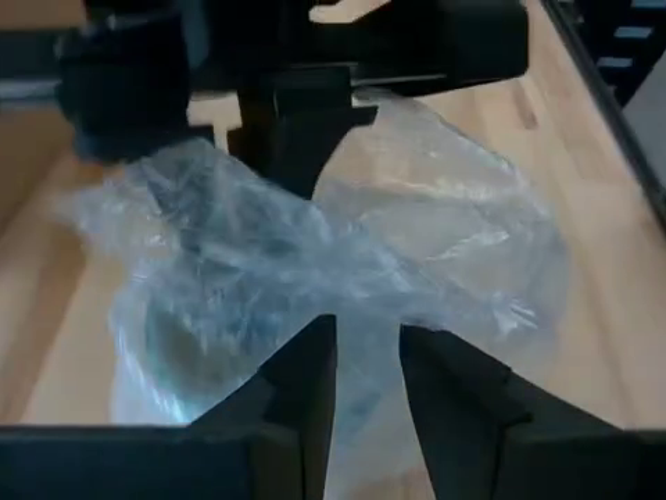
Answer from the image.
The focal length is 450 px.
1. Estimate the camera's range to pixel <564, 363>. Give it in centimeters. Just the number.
25.2
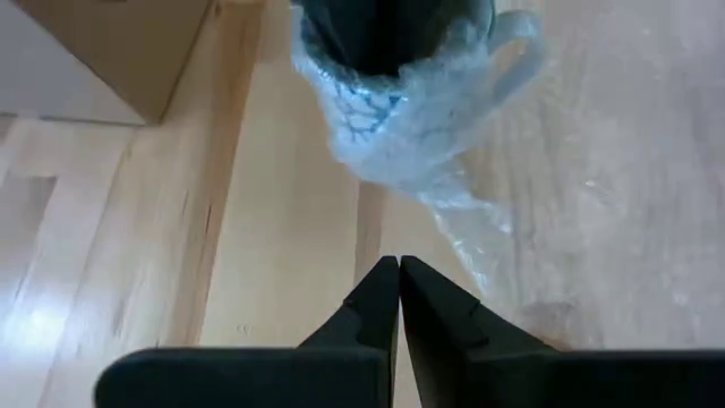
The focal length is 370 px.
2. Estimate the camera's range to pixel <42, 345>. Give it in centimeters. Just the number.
22.9
